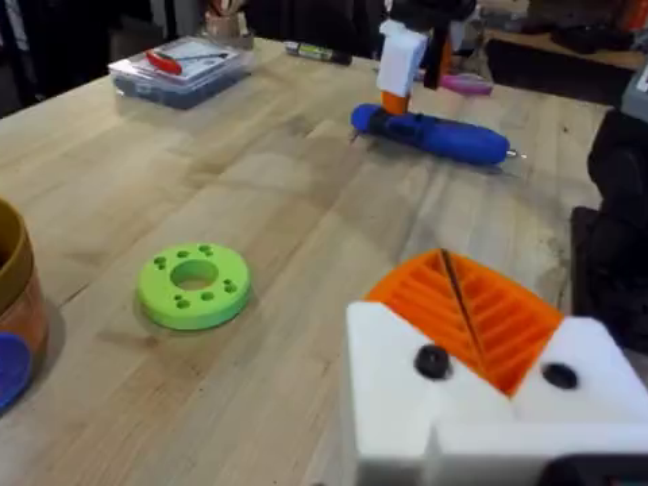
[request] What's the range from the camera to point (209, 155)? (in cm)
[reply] It's about 59.9cm away.
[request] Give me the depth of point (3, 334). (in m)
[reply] Depth: 0.273m.
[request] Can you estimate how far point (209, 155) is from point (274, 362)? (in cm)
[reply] My estimate is 32.7cm.
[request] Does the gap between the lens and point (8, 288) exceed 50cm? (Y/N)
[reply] N
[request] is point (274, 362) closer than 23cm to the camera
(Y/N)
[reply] N
